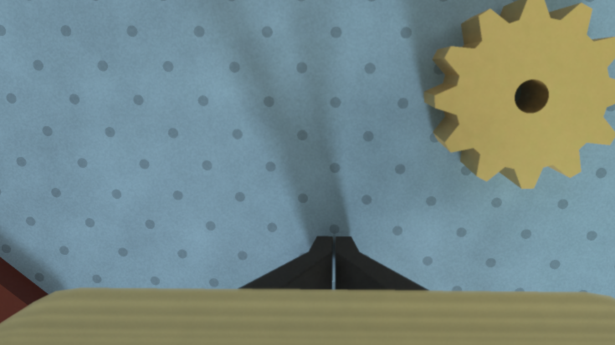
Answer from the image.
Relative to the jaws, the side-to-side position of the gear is 60 millimetres to the right.
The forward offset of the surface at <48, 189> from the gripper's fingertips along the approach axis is 5 millimetres.
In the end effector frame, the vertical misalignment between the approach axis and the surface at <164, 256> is 2 millimetres down.
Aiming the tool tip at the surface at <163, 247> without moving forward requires 63 millimetres to the left and 1 millimetre up.
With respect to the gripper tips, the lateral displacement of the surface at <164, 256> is 63 millimetres to the left.
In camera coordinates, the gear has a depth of 127 millimetres.
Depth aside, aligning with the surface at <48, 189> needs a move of 103 millimetres to the left and 23 millimetres up.
